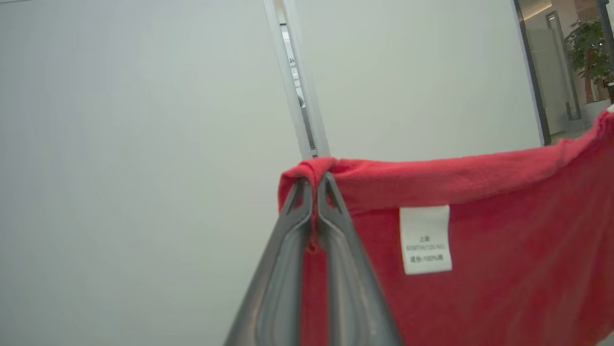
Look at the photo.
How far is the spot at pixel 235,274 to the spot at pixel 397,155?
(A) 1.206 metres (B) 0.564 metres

B

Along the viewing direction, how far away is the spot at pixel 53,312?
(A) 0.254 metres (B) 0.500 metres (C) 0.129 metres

B

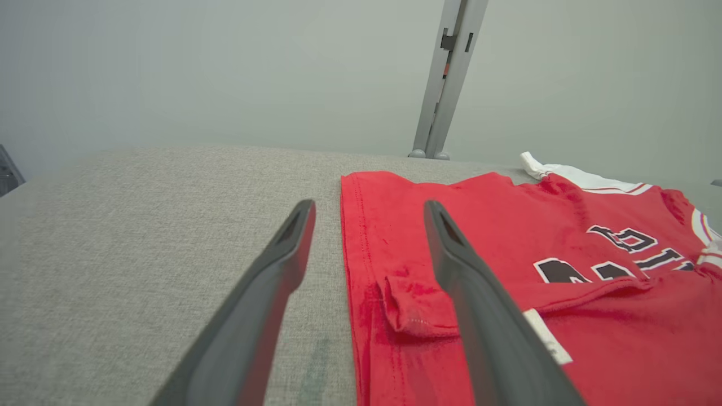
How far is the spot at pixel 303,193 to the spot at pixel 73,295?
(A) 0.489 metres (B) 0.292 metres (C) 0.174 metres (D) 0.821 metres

C

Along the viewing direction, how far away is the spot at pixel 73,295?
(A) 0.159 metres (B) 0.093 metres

A

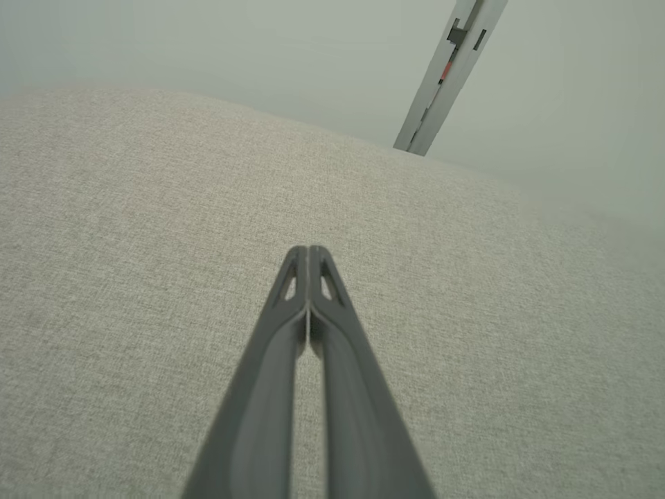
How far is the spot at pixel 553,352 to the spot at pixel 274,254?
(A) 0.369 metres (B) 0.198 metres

B

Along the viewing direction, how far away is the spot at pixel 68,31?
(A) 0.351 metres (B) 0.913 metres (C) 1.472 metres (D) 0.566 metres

D

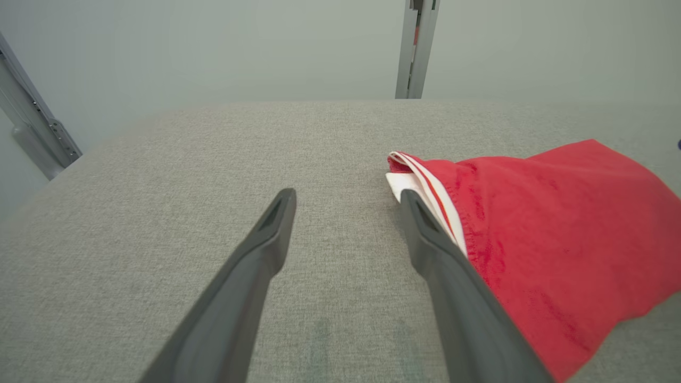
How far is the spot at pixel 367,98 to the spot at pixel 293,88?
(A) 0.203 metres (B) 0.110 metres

A

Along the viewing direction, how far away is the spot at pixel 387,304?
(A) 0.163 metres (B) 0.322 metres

A

